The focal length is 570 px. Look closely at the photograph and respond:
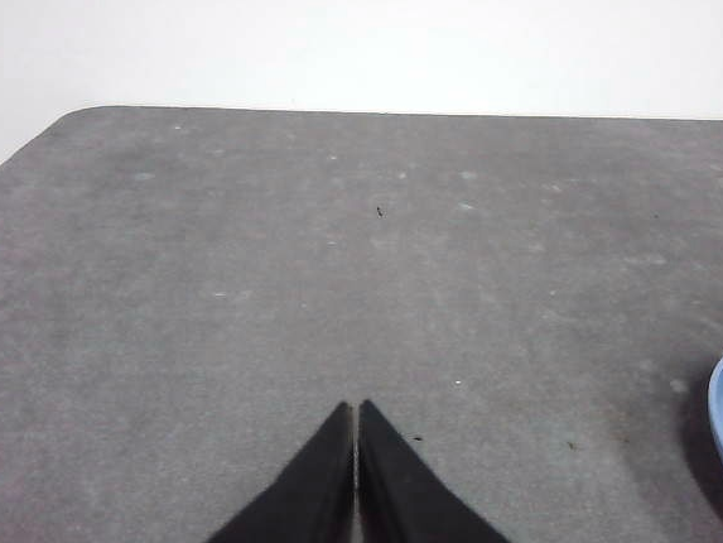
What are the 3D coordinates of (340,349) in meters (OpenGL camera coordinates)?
(-0.012, -0.045, -0.327)

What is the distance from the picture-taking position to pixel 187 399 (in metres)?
0.289

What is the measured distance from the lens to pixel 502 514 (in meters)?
0.240

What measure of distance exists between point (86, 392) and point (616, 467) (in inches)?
10.22

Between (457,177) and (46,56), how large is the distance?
48.2 centimetres

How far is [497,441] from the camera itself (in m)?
0.275

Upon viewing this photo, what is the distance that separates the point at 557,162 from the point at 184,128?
0.401 m

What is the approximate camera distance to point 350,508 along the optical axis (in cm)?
11.0

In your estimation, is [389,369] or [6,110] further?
[6,110]

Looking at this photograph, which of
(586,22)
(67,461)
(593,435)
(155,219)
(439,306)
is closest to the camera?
(67,461)

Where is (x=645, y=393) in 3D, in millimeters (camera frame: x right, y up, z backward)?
(151, -65, -307)

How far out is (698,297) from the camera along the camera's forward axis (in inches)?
15.33

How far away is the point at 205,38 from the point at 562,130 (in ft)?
1.398

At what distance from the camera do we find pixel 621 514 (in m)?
0.243

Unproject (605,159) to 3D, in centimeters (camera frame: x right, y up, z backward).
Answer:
(25.6, 11.7, -60.9)

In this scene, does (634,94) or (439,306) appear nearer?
(439,306)

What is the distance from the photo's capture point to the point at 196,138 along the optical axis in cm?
61.4

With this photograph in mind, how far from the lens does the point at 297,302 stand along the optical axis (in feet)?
1.198

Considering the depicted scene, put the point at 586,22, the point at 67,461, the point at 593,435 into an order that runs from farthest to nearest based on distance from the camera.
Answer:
the point at 586,22, the point at 593,435, the point at 67,461

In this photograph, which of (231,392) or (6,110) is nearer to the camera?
(231,392)

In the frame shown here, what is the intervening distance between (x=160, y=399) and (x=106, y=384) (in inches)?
1.25

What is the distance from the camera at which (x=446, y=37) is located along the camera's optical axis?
0.666 m

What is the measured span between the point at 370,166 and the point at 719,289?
1.031ft
